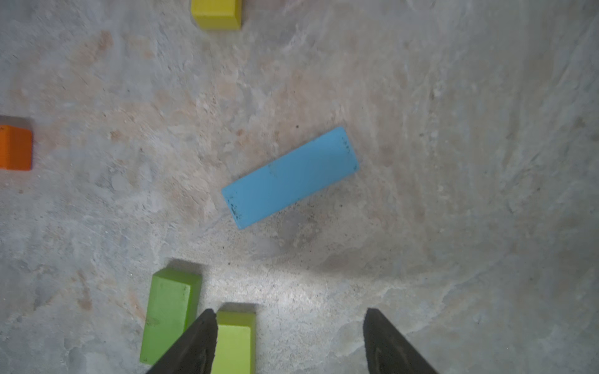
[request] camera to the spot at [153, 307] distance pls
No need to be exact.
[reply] Somewhere near 6 inches.
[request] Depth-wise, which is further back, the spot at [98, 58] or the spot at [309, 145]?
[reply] The spot at [98, 58] is farther.
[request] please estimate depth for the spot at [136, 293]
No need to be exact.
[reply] Somewhere near 6 inches.
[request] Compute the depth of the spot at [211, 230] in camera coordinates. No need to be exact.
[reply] About 6 inches.
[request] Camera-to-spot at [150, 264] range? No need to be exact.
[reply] That's 6 inches.
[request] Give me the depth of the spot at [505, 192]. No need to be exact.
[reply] It's 6 inches away.
